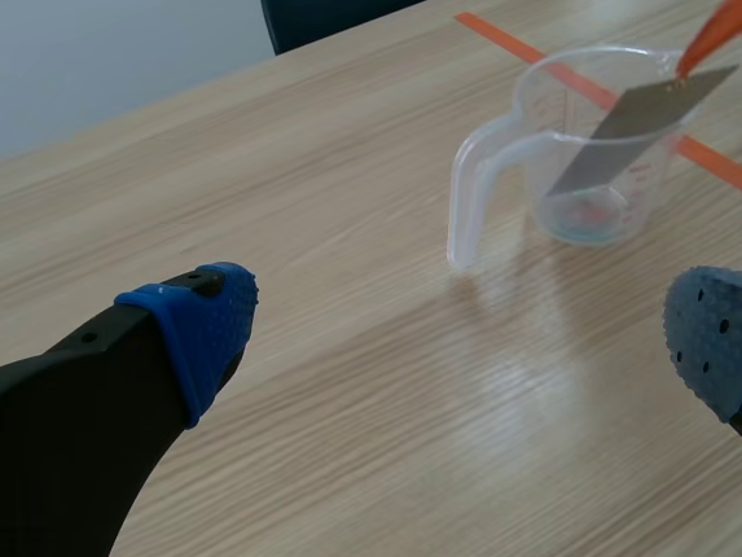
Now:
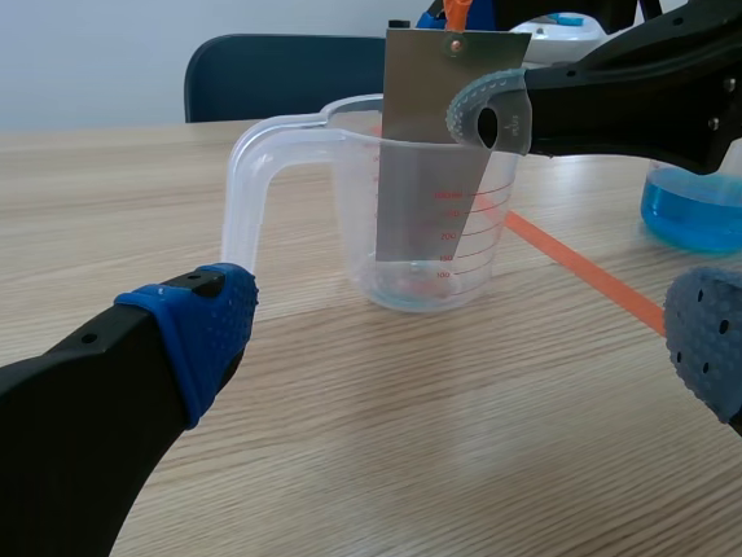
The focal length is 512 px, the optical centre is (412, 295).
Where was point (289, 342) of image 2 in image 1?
[514, 289]
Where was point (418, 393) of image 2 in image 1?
[627, 316]
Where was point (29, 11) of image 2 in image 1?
out of view
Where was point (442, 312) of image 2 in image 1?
[617, 239]
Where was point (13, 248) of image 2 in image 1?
[253, 239]
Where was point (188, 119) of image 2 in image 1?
[276, 47]
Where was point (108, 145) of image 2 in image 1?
[236, 102]
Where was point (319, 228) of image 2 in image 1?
hidden
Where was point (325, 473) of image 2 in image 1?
[590, 387]
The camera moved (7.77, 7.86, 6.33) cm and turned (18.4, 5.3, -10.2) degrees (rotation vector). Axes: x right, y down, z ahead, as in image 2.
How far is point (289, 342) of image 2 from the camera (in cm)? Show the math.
Same point in image 1: (514, 289)
Lens distortion: small
Corrected for the turn = (514, 289) rotated by (-18.4, -5.3, 10.2) degrees = (454, 472)
Parallax in x = 454 − 289 = 165 px
Pixels from centre = 454 − 412 = 42 px
Depth = (focal length × move right − pixels from centre × move ahead) ÷ parallax = (512 × 7.77 − 42 × 6.33) ÷ 165 = (3978.24 − 265.86) ÷ 165 = 3712.38 ÷ 165 = 22.5 cm
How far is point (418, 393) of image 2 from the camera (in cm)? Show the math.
Same point in image 1: (627, 316)
Lens distortion: small
Corrected for the turn = (627, 316) rotated by (-18.4, -5.3, 10.2) degrees = (565, 521)
Parallax in x = 565 − 418 = 147 px
Pixels from centre = 565 − 412 = 153 px
Depth = (focal length × move right − pixels from centre × move ahead) ÷ parallax = (512 × 7.77 − 153 × 6.33) ÷ 147 = (3978.24 − 968.49) ÷ 147 = 3009.75 ÷ 147 = 20.5 cm
